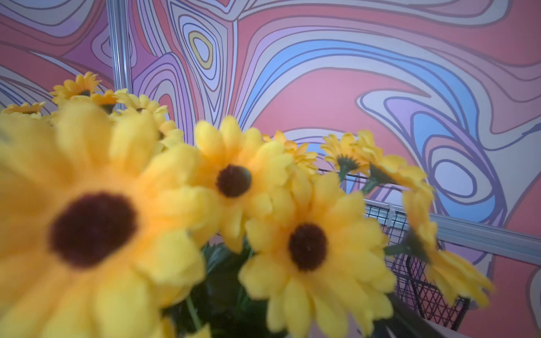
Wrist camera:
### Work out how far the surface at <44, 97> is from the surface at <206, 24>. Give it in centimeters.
44.7 cm.

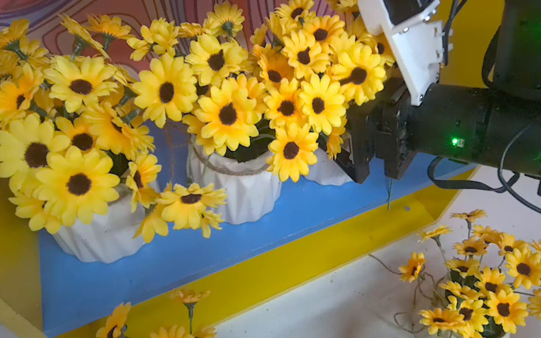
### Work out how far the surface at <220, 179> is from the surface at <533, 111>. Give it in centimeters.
23.6 cm.

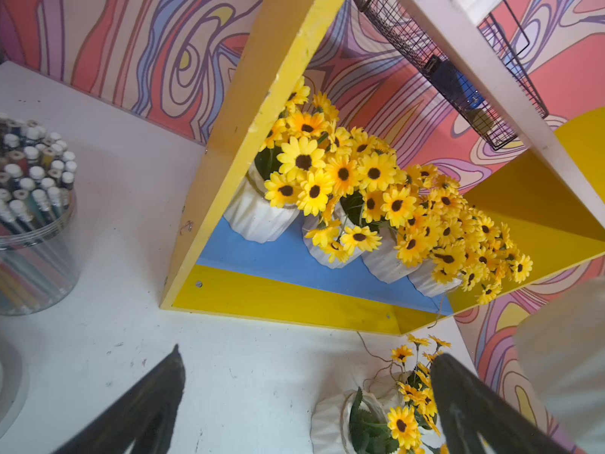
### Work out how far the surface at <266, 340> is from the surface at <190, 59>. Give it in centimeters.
49.2 cm.

